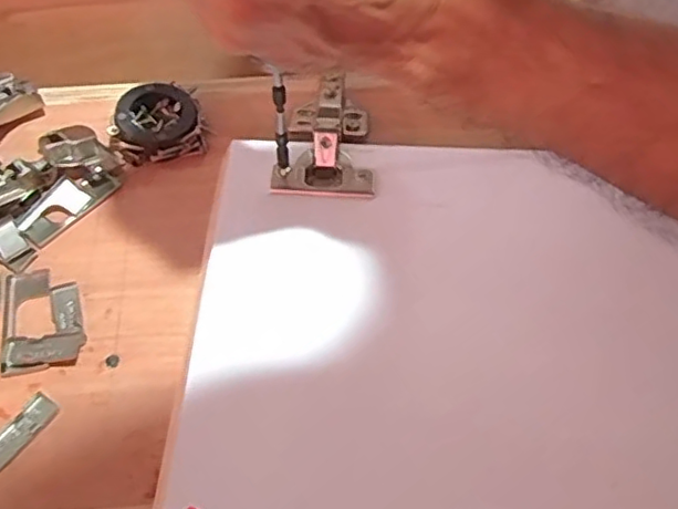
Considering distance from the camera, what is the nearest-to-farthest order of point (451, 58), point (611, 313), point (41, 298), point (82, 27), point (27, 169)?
point (451, 58) < point (611, 313) < point (41, 298) < point (27, 169) < point (82, 27)

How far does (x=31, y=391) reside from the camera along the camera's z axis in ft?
1.095

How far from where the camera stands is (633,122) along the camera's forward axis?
9.25 inches

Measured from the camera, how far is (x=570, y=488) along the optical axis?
0.295m

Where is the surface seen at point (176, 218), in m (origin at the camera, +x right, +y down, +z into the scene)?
(-0.101, -0.022, 0.408)

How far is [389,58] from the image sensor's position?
0.263m

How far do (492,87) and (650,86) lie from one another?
0.181 feet

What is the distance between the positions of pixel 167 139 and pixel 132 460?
0.200 meters

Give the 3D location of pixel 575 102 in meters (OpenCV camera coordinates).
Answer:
(0.086, -0.055, 0.240)

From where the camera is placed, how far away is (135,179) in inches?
16.62

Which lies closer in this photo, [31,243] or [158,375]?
[158,375]

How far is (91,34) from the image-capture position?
0.777 meters

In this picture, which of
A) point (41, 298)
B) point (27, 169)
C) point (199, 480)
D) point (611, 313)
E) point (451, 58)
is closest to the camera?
point (451, 58)

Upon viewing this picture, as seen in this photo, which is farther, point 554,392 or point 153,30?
point 153,30

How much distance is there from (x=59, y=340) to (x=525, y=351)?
23.8cm

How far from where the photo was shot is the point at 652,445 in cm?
29.8

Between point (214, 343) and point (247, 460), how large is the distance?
2.42 inches

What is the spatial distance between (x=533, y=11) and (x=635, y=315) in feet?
0.524

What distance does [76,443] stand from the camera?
318 millimetres

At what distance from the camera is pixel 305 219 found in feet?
1.249

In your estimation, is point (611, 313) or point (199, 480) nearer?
point (199, 480)

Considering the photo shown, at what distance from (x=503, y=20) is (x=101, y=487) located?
26.7 cm

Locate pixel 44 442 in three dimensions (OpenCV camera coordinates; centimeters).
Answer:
(-14.2, 9.1, 31.7)
